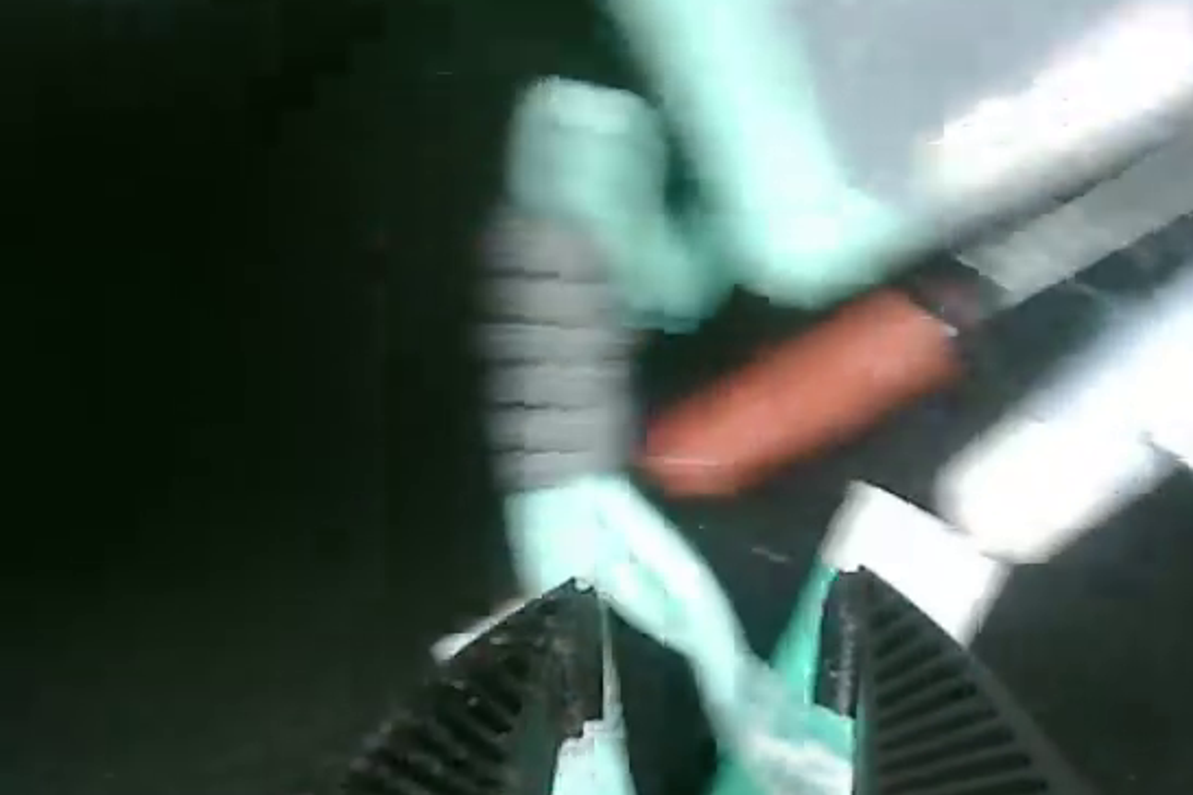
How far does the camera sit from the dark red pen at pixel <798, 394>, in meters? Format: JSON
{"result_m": 0.14}

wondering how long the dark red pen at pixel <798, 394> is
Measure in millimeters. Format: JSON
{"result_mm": 49}

